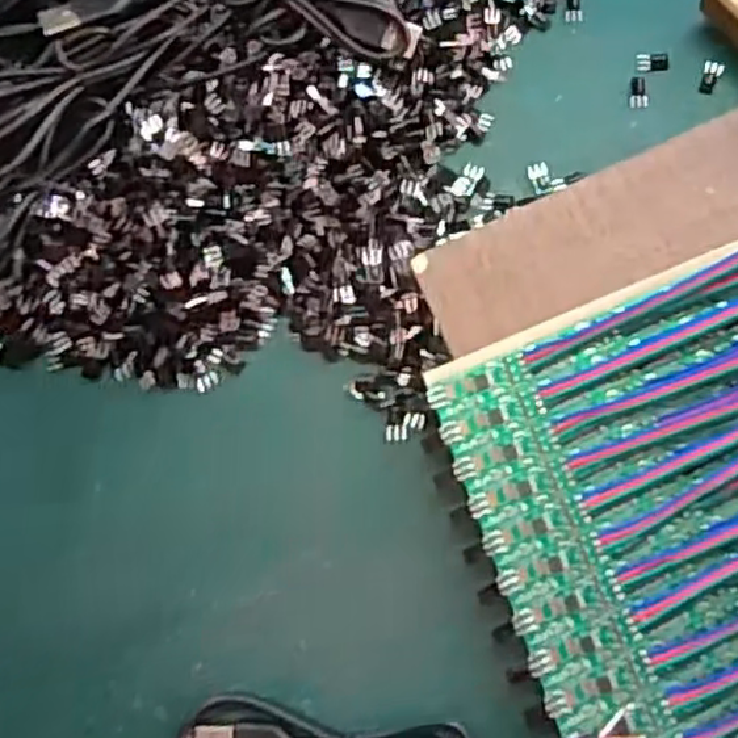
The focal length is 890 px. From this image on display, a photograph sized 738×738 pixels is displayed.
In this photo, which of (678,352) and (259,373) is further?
(259,373)

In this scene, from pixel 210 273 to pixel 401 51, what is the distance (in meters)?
0.103

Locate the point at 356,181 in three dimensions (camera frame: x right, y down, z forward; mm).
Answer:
(-4, -67, 315)

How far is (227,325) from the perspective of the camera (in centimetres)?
32.1

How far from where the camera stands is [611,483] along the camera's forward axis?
0.285m

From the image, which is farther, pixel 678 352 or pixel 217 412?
pixel 217 412

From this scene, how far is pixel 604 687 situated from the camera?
277 millimetres

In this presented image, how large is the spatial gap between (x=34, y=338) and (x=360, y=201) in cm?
11.7

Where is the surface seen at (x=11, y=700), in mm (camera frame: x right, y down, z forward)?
(-102, 95, 324)

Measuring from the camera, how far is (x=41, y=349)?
33.8 cm

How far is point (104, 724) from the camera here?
1.037 ft

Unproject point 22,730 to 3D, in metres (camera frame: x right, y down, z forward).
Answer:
(-0.098, 0.103, 0.322)

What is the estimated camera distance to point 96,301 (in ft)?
1.076

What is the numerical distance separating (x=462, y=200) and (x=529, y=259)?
34 mm

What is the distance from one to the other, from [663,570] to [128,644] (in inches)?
6.55

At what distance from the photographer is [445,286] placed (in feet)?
1.003

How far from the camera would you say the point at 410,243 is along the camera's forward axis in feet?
1.023

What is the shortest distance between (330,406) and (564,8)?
17.1cm

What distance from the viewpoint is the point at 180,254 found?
12.57 inches
